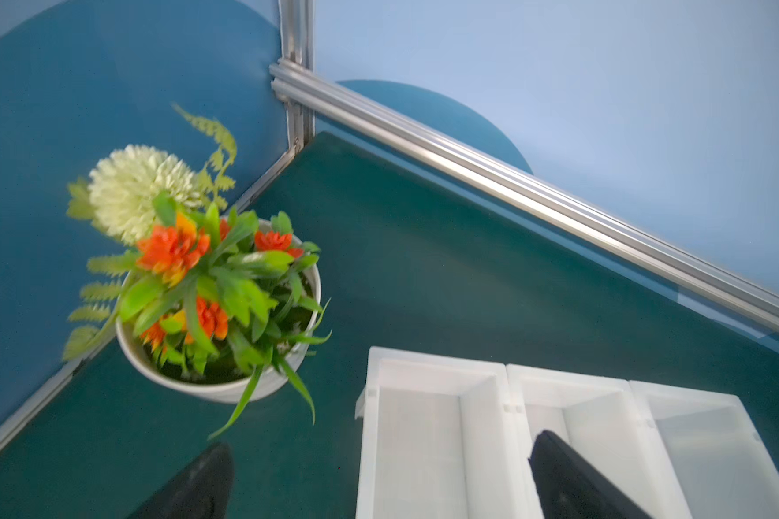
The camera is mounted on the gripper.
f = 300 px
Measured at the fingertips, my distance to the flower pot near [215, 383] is 13.5 cm.
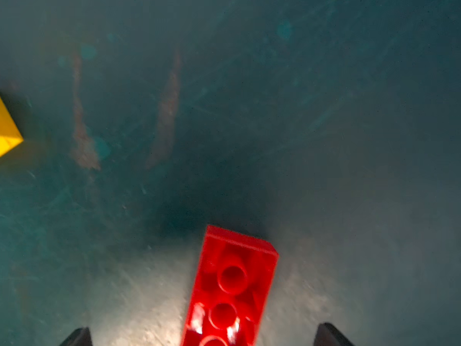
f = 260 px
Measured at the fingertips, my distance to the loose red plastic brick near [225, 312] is 2.7 cm.
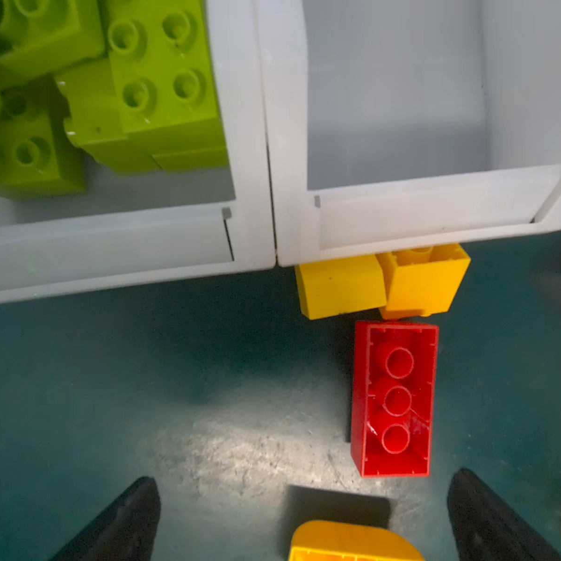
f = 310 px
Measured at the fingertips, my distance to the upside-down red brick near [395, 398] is 6.7 cm.
